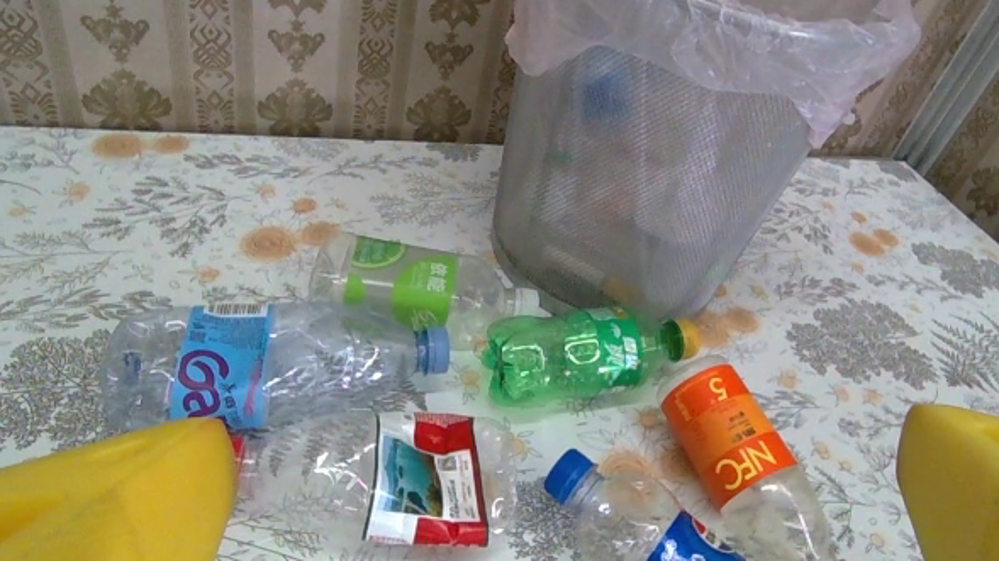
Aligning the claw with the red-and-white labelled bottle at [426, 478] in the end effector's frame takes 0.070 m left and 0.225 m down.
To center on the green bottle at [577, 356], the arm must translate right.
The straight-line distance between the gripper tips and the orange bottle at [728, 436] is 0.354 m.
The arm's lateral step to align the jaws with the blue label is 0.188 m left.
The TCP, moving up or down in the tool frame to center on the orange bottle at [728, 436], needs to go 0.239 m down.
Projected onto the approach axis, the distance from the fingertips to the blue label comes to 0.225 m.
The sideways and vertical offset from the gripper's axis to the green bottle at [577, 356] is 0.017 m right and 0.214 m down.
